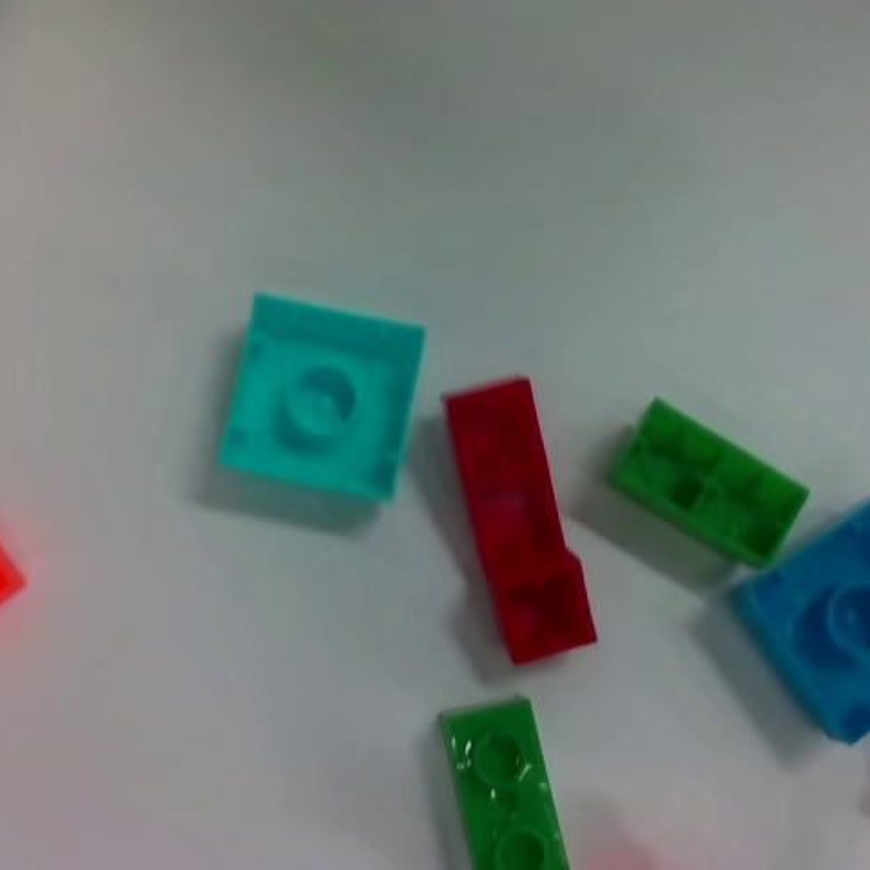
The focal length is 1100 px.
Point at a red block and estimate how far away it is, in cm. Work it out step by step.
Location: (533, 575)
Opposite edges: (481, 388), (556, 653)
Apparent size = sqrt((556 - 481)^2 + (653 - 388)^2) = 275 px
Physical size: about 4.8 cm
Depth = focal length * physical size / apparent size = 1100 * 4.8 / 275 = 19.2 cm
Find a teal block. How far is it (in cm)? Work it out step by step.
Location: (325, 390)
Opposite edges: (238, 380), (410, 416)
Apparent size = sqrt((410 - 238)^2 + (416 - 380)^2) = 176 px
Physical size: about 3.1 cm
Depth = focal length * physical size / apparent size = 1100 * 3.1 / 176 = 19.4 cm
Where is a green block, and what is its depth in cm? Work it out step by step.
Location: (695, 479)
Opposite edges: (631, 440), (786, 534)
Apparent size = sqrt((786 - 631)^2 + (534 - 440)^2) = 181 px
Physical size: about 3.1 cm
Depth = focal length * physical size / apparent size = 1100 * 3.1 / 181 = 18.8 cm
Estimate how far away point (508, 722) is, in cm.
19.0
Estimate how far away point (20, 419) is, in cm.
20.1
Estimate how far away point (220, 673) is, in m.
0.197
